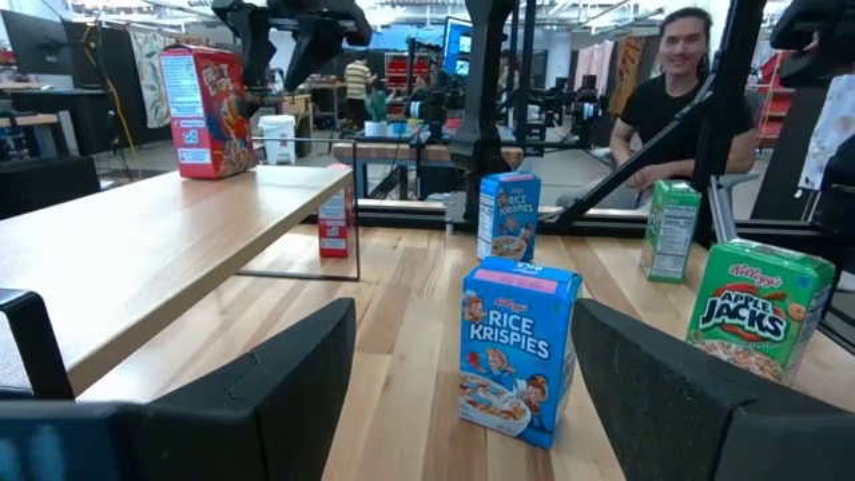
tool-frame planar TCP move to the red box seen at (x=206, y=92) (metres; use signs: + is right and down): -0.23, -0.05
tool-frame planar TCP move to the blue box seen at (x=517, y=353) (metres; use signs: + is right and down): 0.05, 0.11
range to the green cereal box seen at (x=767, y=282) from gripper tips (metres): 0.33
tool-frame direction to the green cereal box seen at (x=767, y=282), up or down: down
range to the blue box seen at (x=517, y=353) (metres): 0.29
